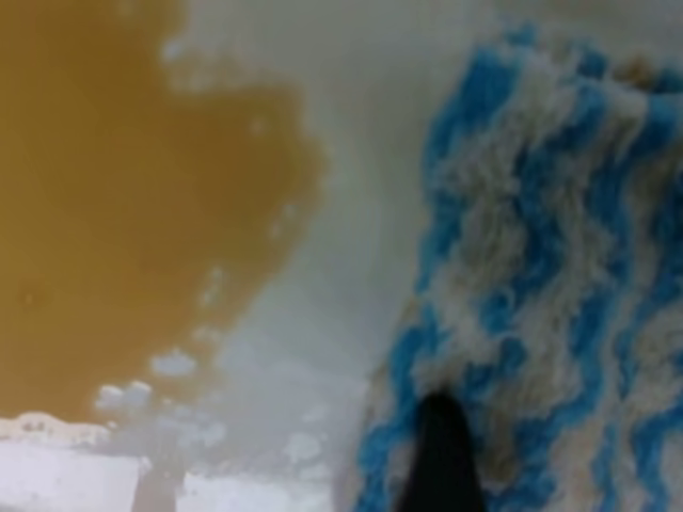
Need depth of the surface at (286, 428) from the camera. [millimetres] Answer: approx. 145 millimetres
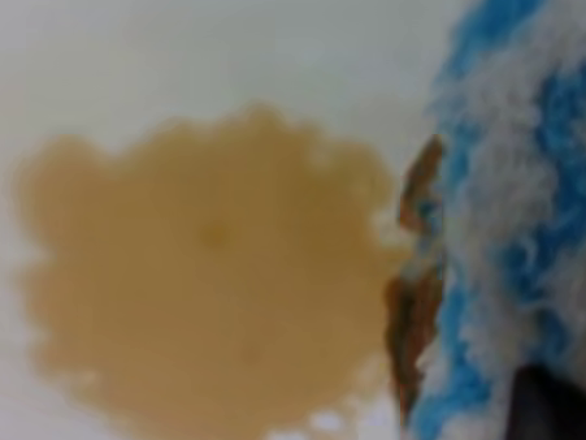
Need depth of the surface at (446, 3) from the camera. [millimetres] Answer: approx. 187 millimetres
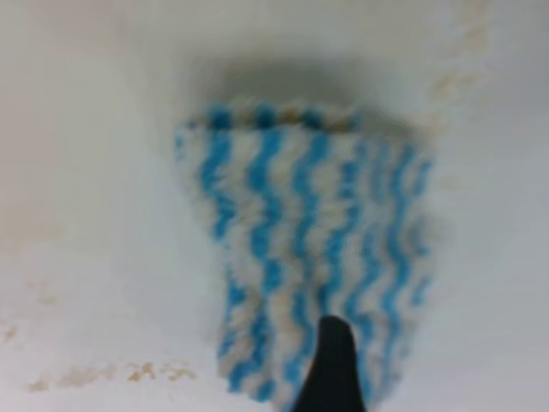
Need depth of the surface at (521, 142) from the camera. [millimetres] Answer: approx. 199 millimetres
